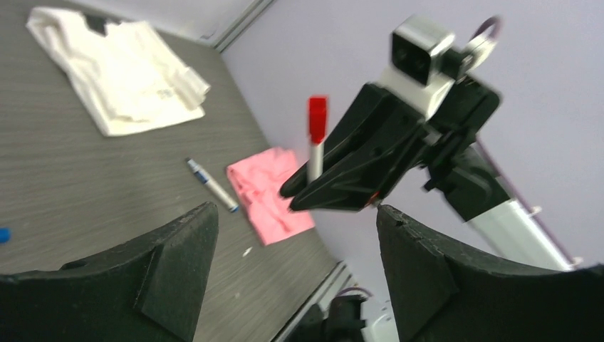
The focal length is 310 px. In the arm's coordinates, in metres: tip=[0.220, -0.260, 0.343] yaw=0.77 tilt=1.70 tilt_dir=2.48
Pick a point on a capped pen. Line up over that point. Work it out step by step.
Capped pen: pixel (315, 135)
Where the gripper would land: below the picture
Error right in the picture ≈ 0.005 m
Error up in the picture ≈ 0.061 m
Picture right, in the arm's axes = (cos(yaw), sin(yaw)) = (cos(0.77), sin(0.77)) = (0.718, 0.696)
Picture up, in the arm's axes = (-sin(yaw), cos(yaw)) = (-0.696, 0.718)
Move = error right * picture right + error up * picture up = 0.005 * (0.718, 0.696) + 0.061 * (-0.696, 0.718) = (-0.039, 0.047) m
Target = tip + move = (0.220, -0.260) + (-0.039, 0.047) = (0.181, -0.213) m
Distance to move = sqrt((-0.039)^2 + 0.047^2) = 0.061 m
Lined up before the move (within 0.02 m)? 0.061 >= 0.02, so no
